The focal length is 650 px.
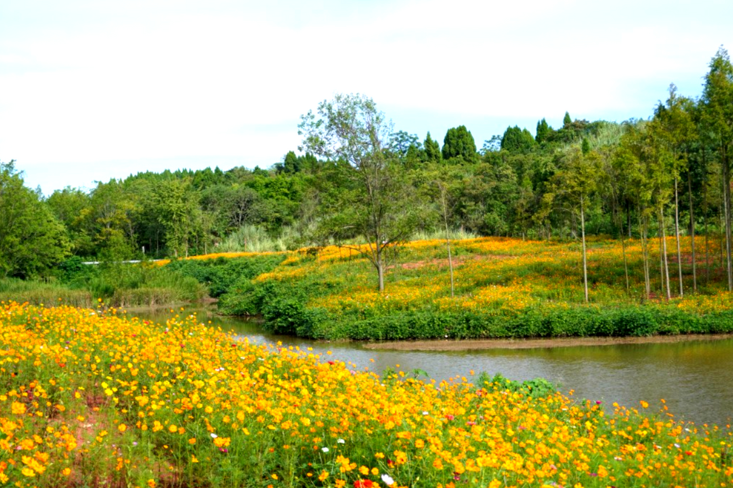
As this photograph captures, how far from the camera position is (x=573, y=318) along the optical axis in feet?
60.6

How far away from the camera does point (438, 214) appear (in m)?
25.6

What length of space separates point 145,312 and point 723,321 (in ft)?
75.3

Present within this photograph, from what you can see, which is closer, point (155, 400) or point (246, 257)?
point (155, 400)

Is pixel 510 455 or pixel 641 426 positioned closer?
pixel 510 455

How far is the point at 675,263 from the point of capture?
25203 millimetres

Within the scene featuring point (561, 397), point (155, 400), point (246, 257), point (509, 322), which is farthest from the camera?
point (246, 257)

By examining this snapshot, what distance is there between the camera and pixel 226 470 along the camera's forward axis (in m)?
4.48

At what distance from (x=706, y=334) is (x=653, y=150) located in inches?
252

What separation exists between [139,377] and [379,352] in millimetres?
11520

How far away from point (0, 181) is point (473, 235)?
28.8m

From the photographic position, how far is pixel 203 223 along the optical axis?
57.8 metres

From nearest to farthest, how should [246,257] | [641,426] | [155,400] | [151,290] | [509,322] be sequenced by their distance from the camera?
[155,400], [641,426], [509,322], [151,290], [246,257]

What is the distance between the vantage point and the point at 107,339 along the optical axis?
315 inches

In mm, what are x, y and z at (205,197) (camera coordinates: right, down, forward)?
(-16195, -4723, 65440)

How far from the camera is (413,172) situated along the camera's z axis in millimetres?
26205

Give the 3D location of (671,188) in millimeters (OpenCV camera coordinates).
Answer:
(10168, -1860, 21673)

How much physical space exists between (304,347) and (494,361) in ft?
20.5

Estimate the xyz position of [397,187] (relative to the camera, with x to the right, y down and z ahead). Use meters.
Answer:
(1.17, -2.18, 24.81)

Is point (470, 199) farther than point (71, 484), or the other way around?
point (470, 199)

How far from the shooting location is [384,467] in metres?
4.28

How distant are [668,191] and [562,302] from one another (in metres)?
5.04

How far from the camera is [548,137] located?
65945 mm
